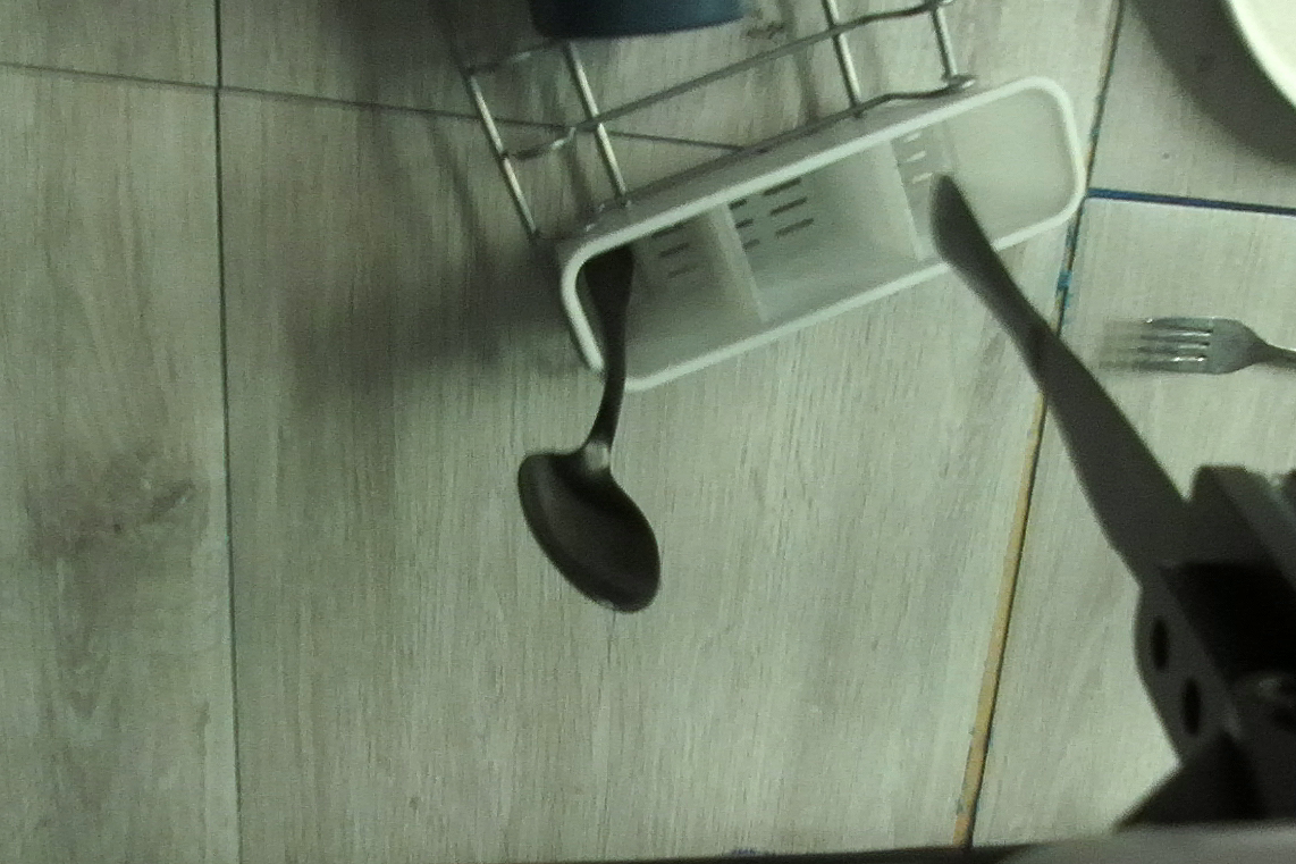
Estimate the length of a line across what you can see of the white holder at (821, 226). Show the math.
Actual size ~ 16.5 cm
Edge pixels: (568, 318), (1071, 126)
Size in pixels = sqrt((1071 - 568)**2 + (318 - 126)**2) = 538 px
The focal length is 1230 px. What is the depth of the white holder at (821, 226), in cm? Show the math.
Distance = focal length * actual size / size in pixels = 1230 * 16.5 / 538 = 37.7 cm
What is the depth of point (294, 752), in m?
0.477
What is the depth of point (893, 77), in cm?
44.3
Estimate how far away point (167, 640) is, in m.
0.449
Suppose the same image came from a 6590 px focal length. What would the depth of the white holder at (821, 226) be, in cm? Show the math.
Distance = focal length * actual size / size in pixels = 6590 * 16.5 / 538 = 202.1 cm
